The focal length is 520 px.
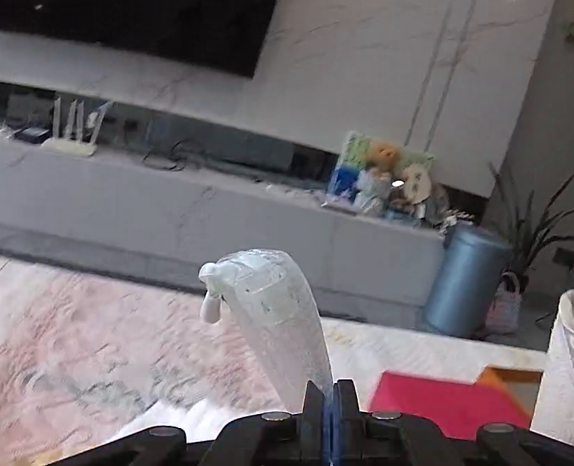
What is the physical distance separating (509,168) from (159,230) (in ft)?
5.03

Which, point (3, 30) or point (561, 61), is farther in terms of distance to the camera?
point (561, 61)

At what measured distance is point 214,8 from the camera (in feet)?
5.70

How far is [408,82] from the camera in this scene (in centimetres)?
202.2

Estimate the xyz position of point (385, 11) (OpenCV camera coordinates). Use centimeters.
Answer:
(37.0, -88.7, 191.7)

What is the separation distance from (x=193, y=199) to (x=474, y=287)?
1.06 m

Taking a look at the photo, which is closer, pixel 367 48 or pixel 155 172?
pixel 155 172

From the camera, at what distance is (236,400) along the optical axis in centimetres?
49.1

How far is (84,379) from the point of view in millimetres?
460

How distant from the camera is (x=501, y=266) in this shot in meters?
1.81

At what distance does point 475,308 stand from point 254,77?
1.21 meters

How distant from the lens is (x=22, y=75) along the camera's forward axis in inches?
70.29

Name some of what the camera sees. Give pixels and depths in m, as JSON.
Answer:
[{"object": "tabletop", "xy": [70, 361], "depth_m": 0.477}]

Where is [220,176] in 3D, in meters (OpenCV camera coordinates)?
(-0.247, -0.209, 1.927)

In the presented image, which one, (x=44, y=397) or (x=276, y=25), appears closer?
(x=44, y=397)

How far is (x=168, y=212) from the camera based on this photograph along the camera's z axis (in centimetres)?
179.1

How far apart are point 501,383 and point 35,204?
1.69 m

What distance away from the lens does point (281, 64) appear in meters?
1.93
